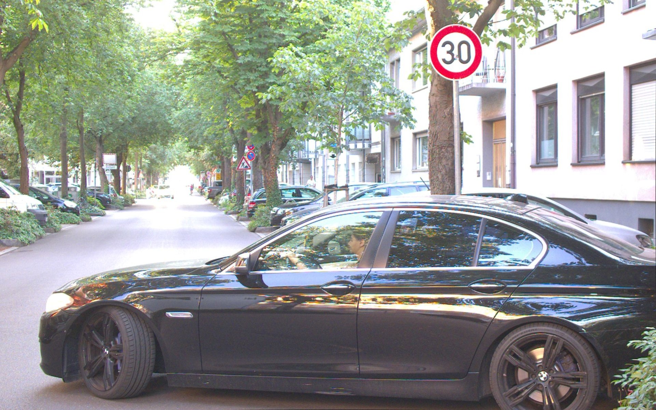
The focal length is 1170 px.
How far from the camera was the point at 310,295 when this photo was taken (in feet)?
25.1

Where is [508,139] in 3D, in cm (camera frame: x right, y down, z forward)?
(545, -180, 3489)

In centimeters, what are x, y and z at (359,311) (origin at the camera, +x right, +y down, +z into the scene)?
(22, 71, 757)

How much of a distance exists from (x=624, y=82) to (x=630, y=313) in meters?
17.8

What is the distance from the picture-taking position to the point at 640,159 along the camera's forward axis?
23.7 m

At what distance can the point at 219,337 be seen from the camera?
7.86 meters

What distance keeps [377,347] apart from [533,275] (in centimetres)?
109

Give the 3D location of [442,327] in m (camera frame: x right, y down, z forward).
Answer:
(0.74, 0.80, 7.38)

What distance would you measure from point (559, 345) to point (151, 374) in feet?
9.04

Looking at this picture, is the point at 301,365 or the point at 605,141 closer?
the point at 301,365

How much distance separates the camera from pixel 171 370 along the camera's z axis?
8417 mm

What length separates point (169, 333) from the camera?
7929 millimetres

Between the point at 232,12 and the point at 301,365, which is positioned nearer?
the point at 301,365

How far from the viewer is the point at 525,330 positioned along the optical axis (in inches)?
284

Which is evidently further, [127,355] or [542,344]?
[127,355]

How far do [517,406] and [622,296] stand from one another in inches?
37.3

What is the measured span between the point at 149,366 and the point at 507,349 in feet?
7.89

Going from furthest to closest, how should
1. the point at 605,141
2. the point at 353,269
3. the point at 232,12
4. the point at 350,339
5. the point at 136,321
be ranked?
the point at 232,12
the point at 605,141
the point at 353,269
the point at 136,321
the point at 350,339

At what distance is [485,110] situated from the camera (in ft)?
119

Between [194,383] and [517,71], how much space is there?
25400mm

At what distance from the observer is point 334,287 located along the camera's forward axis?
7.68 metres

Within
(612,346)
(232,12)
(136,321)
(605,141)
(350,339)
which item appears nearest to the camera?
(612,346)

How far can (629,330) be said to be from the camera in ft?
23.2
